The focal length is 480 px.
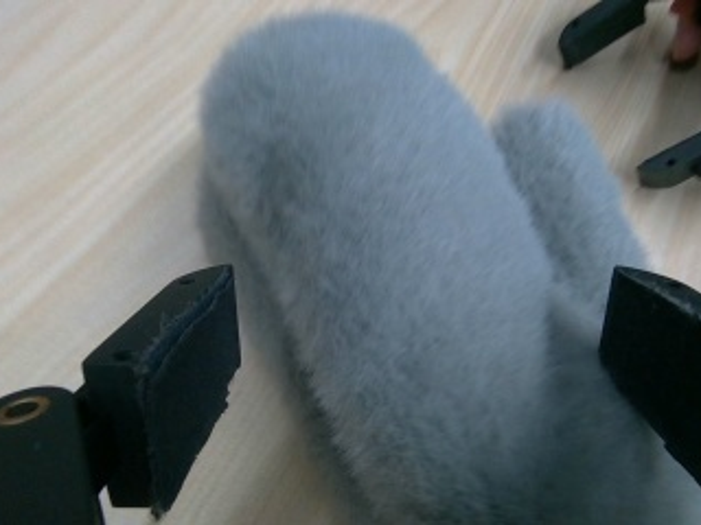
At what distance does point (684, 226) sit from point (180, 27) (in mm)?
239

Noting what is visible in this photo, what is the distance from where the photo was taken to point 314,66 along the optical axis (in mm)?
118

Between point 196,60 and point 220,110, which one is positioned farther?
point 196,60

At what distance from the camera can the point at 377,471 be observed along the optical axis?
0.299 ft

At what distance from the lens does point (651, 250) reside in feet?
0.629

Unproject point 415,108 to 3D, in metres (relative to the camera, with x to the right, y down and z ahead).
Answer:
(0.016, -0.037, 0.113)

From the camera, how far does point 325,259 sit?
105mm

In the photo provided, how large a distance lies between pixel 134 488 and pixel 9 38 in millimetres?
211

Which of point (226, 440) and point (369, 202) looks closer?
point (369, 202)

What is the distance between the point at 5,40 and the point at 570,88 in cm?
24.9

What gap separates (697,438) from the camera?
2.69 inches

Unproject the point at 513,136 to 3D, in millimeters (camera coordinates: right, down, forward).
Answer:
(48, -37, 137)

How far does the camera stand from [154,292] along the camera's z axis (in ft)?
0.533

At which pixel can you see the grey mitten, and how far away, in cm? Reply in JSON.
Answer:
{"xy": [397, 252], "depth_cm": 10.0}

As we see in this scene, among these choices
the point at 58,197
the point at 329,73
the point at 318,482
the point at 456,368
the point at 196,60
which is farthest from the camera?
the point at 196,60

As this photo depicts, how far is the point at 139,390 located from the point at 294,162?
0.211 feet

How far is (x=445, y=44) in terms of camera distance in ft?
0.752

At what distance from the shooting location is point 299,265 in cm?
10.9
